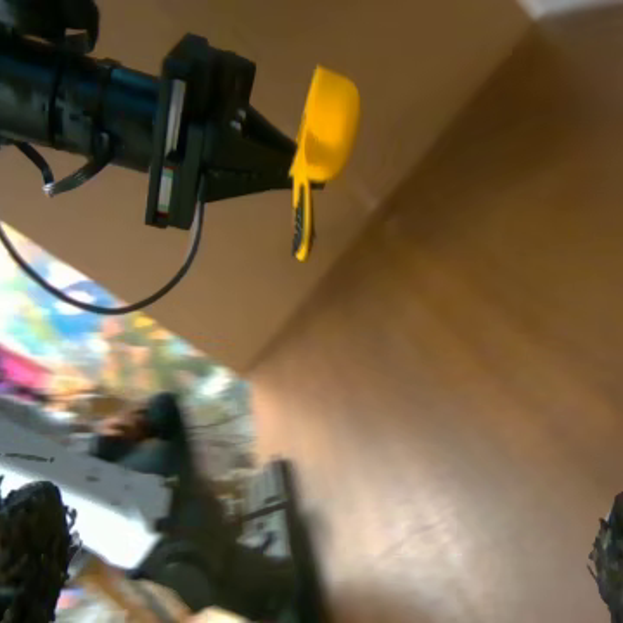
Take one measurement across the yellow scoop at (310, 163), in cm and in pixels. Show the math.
Real span ≈ 2.7 cm
Opposite edges: (294, 160), (340, 170)
Apparent span = √((340 − 294)² + (170 − 160)²) = 47 px
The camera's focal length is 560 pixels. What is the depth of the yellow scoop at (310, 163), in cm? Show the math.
Depth = focal length × real span ÷ apparent span = 560 × 2.7 ÷ 47 = 32.2 cm
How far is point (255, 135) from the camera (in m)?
0.351
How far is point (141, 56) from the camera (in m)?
0.862
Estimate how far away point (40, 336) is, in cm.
220.8
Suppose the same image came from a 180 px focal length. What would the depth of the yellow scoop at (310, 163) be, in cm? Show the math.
Depth = focal length × real span ÷ apparent span = 180 × 2.7 ÷ 47 = 10.3 cm
